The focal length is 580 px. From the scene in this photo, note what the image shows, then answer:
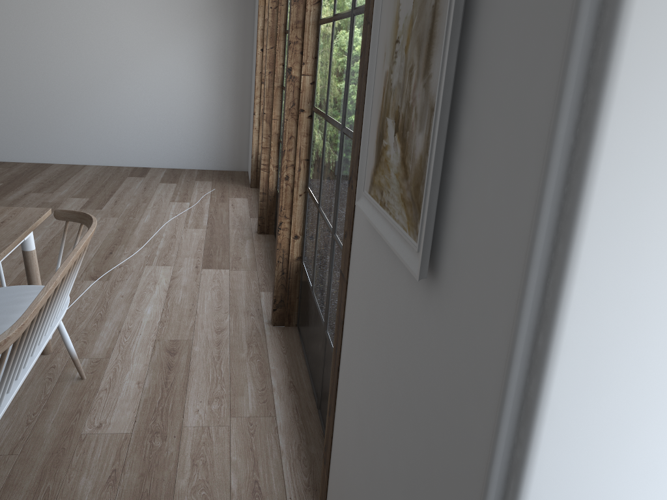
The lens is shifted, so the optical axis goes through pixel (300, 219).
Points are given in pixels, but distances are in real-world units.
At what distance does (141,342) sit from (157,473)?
103 cm

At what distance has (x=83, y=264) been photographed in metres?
4.11

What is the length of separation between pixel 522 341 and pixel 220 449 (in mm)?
1979

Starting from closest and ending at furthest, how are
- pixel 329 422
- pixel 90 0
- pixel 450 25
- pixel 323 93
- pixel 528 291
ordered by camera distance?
pixel 528 291 → pixel 450 25 → pixel 329 422 → pixel 323 93 → pixel 90 0

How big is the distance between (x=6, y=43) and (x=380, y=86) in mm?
7098

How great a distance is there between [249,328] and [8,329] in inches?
76.1

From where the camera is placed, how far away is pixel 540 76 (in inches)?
22.6

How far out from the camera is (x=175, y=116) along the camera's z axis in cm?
735

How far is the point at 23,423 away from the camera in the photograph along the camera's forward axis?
2.38m

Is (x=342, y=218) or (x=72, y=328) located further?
(x=72, y=328)

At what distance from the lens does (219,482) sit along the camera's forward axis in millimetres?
2130

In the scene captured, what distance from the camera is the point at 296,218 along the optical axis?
320 centimetres

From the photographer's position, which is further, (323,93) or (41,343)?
(323,93)

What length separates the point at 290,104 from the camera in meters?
3.04

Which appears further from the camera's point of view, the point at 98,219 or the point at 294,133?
the point at 98,219

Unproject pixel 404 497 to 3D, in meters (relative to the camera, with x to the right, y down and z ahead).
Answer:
(0.17, 0.46, 0.94)

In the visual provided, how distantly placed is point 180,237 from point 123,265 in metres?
0.76

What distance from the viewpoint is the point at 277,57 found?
4.66 metres

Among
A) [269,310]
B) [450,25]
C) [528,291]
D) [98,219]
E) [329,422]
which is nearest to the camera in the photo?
[528,291]

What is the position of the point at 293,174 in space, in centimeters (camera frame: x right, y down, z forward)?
(-4, -25, 314)

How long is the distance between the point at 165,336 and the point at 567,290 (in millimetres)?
2866

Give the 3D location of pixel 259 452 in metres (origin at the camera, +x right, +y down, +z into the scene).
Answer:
(-0.16, 0.93, 2.31)

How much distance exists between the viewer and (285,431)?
96.1 inches
